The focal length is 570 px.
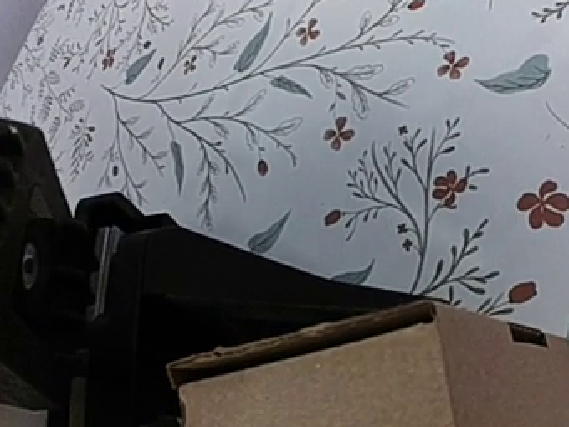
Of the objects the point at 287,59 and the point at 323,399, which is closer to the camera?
the point at 323,399

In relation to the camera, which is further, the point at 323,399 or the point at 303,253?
the point at 303,253

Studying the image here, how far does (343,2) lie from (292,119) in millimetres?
61

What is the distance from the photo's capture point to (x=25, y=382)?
0.080m

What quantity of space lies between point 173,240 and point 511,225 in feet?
0.351

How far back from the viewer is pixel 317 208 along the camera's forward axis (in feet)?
0.760

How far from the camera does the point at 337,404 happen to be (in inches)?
3.42

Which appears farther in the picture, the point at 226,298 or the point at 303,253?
the point at 303,253

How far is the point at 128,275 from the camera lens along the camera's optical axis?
141mm

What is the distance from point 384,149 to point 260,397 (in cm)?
14.0

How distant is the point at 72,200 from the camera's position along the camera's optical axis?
1.231 feet

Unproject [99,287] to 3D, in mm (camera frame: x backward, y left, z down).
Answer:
(-143, 49, 18)

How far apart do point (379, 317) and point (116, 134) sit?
306 millimetres

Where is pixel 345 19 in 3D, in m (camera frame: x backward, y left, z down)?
(-0.251, -0.026, -0.089)

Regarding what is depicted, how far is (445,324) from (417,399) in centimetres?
1.2

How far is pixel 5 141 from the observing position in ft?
0.234

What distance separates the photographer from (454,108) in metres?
0.202

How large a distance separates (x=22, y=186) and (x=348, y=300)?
0.087 metres

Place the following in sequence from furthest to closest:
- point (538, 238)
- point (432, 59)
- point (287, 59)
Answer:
point (287, 59) > point (432, 59) > point (538, 238)

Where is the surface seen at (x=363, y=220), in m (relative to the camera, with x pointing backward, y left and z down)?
(-0.215, -0.030, 0.003)

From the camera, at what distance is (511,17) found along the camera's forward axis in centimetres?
19.6

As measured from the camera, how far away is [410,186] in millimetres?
205

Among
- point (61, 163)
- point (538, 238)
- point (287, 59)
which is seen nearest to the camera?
point (538, 238)
